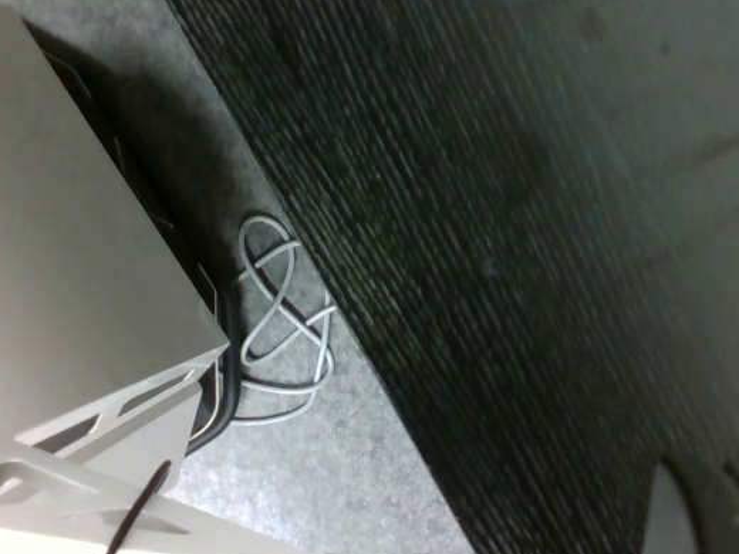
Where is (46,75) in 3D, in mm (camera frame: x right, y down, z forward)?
(-411, -256, 1097)

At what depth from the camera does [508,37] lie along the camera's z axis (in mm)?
379

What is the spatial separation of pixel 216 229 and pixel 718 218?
1016mm

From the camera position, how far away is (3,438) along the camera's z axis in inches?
23.08

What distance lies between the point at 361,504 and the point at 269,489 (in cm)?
15.8

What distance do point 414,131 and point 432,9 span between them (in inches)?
2.10

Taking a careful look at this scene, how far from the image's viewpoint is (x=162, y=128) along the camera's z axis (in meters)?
1.304

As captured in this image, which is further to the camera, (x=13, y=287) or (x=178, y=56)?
(x=178, y=56)

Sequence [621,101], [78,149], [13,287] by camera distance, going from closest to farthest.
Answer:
[621,101] < [13,287] < [78,149]

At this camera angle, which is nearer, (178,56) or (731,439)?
(731,439)

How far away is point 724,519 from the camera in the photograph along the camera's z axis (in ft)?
0.302

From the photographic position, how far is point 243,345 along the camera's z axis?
1378 millimetres

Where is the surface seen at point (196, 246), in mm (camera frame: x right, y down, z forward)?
(-269, -48, 1335)

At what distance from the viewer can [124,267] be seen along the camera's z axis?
0.938m

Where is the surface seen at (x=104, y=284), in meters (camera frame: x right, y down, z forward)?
(-0.268, 0.008, 0.870)

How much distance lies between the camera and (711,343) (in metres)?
0.396

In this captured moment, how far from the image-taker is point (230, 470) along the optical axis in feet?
4.722

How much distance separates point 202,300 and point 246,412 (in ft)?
1.273

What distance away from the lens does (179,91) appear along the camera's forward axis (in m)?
1.292

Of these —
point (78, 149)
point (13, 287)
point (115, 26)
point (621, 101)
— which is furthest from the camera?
point (115, 26)

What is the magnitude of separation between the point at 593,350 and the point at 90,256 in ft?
2.069

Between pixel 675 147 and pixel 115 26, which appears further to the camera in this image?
pixel 115 26

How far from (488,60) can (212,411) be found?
0.968 m
